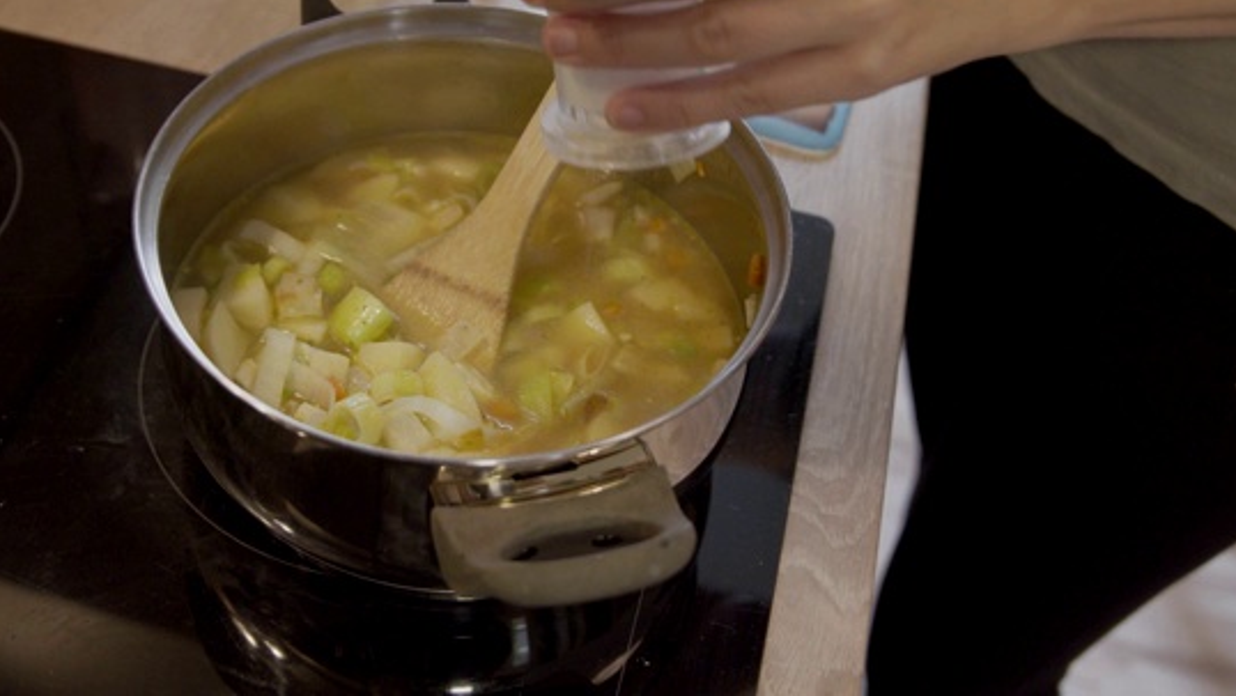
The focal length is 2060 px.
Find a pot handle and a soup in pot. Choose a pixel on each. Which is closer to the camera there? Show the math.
Pot handle: pixel (566, 543), depth: about 66.4 cm
Soup in pot: pixel (559, 336), depth: about 83.1 cm
Compare the depths: 66.4 < 83.1
Answer: pot handle
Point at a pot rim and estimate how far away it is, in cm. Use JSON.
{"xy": [414, 31], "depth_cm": 82.9}
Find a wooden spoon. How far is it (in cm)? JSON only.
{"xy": [476, 260], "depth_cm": 82.0}
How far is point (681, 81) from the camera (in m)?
0.703
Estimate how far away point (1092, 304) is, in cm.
90.0
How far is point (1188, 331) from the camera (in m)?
0.867
